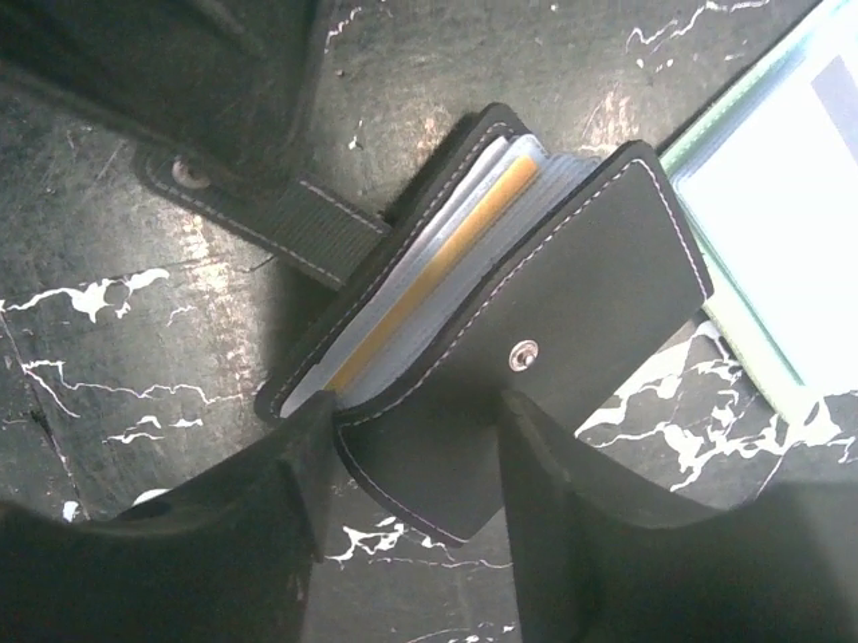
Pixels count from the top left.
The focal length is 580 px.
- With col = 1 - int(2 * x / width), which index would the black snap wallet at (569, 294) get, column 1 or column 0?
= column 0
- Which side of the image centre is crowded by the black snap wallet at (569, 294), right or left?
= right
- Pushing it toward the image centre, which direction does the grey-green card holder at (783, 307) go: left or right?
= left
